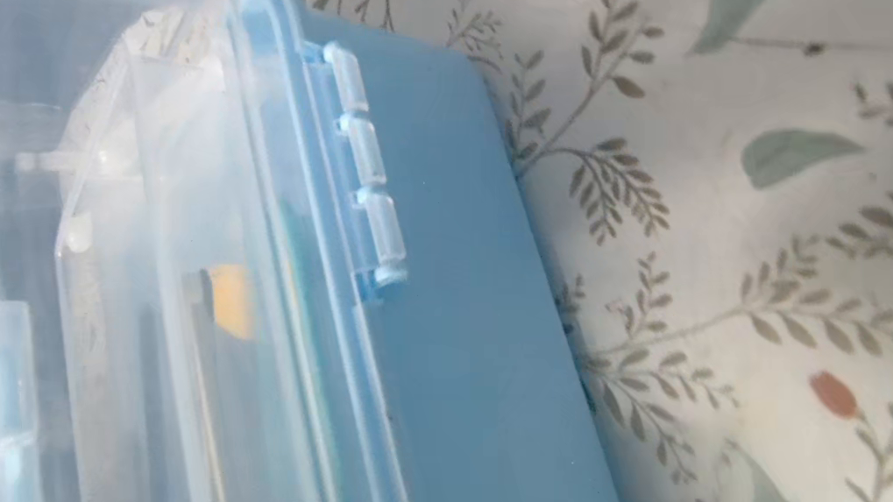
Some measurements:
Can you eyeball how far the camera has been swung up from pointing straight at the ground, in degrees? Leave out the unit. 47
